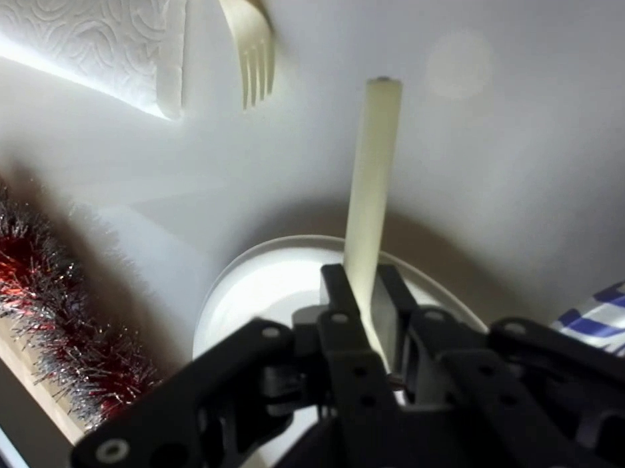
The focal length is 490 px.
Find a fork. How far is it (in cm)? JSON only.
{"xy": [254, 50], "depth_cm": 25.1}
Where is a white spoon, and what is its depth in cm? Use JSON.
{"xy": [375, 160], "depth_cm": 14.9}
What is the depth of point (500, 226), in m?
0.204
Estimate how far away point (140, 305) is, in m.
0.402
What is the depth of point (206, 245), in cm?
33.0
